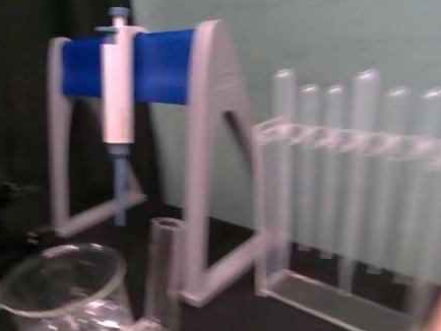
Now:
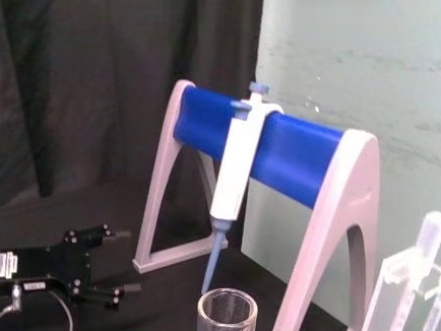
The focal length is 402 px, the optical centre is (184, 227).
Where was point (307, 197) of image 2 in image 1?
[181, 95]
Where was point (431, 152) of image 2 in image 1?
[302, 75]
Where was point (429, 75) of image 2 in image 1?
[283, 7]
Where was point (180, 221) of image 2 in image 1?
[97, 192]
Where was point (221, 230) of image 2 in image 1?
[119, 156]
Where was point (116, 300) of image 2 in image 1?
[32, 241]
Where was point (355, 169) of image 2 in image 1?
[211, 52]
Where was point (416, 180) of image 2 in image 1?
[297, 104]
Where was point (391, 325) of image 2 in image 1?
[279, 188]
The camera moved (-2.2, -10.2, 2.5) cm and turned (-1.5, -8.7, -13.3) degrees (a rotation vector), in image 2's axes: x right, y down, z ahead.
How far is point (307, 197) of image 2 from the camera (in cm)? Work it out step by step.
Match in image 1: (181, 95)
Lens distortion: small
With the camera's turn undone = (181, 95) rotated by (1.5, 8.7, 13.3) degrees = (275, 91)
Parallax in y = 91 − 197 = -106 px
Pixels from centre = 91 − 227 = -136 px
Depth = (focal length × move down − pixels from centre × move ahead) ÷ parallax = (402 × (-10.2) − (-136) × 2.5) ÷ (-106) = (-4100.4 − (-340)) ÷ (-106) = -3760.4 ÷ (-106) = 35.5 cm
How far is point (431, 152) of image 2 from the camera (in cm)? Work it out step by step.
Match in image 1: (302, 75)
Lens distortion: small
With the camera's turn undone = (302, 75) rotated by (1.5, 8.7, 13.3) degrees = (410, 94)
Parallax in y = 94 − 152 = -58 px
Pixels from centre = 94 − 227 = -133 px
Depth = (focal length × move down − pixels from centre × move ahead) ÷ parallax = (402 × (-10.2) − (-133) × 2.5) ÷ (-58) = (-4100.4 − (-332.5)) ÷ (-58) = -3767.9 ÷ (-58) = 65.0 cm
